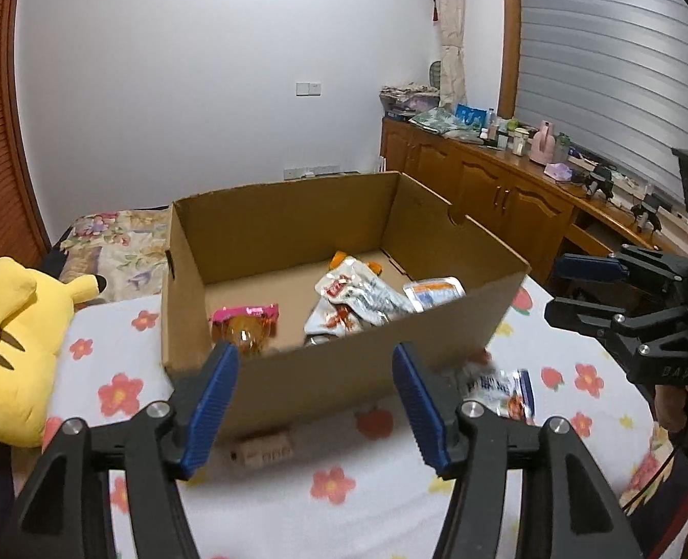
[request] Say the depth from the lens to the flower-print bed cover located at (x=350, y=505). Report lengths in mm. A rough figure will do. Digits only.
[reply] 201
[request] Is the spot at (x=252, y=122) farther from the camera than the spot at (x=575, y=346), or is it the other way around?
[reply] spot at (x=252, y=122)
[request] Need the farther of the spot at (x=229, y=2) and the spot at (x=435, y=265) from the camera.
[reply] spot at (x=229, y=2)
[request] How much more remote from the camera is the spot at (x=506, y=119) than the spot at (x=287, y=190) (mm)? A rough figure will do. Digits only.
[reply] 1189
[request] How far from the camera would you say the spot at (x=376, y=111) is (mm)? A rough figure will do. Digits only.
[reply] 2086
